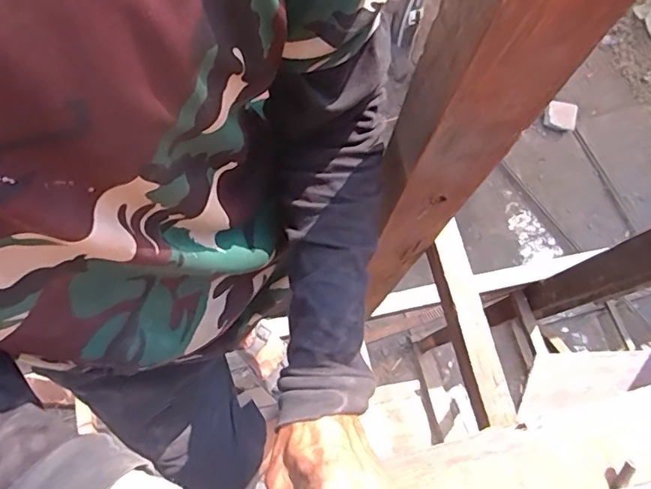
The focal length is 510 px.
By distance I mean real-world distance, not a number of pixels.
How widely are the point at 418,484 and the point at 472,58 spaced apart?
0.29 metres

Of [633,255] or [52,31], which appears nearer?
[52,31]

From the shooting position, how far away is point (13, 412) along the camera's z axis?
295 mm

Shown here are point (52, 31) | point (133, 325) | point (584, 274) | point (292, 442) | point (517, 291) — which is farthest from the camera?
point (517, 291)

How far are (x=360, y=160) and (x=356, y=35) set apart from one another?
0.10 metres

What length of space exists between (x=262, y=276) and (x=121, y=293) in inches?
5.79

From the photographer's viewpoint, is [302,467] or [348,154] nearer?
[302,467]

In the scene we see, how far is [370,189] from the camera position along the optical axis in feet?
1.26

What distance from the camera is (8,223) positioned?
21.3 centimetres

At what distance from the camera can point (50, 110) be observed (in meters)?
0.18

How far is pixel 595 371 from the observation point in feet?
4.56

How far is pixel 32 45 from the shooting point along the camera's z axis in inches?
6.21

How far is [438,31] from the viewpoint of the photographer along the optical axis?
28.6 centimetres

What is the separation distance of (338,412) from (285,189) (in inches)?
6.65

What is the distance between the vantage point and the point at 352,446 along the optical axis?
32.5 centimetres

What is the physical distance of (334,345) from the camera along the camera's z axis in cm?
36.0

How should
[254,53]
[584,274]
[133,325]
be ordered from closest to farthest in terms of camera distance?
[254,53]
[133,325]
[584,274]

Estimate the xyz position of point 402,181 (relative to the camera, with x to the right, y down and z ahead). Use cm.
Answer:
(6.0, -4.9, 39.9)

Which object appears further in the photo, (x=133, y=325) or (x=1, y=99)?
(x=133, y=325)

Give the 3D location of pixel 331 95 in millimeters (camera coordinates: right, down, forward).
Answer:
(4, -97, 333)

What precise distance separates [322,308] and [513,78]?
19.2 cm

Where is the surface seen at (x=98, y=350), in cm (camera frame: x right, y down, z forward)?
(-15.5, 7.2, 34.9)

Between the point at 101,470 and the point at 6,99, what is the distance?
8.11 inches
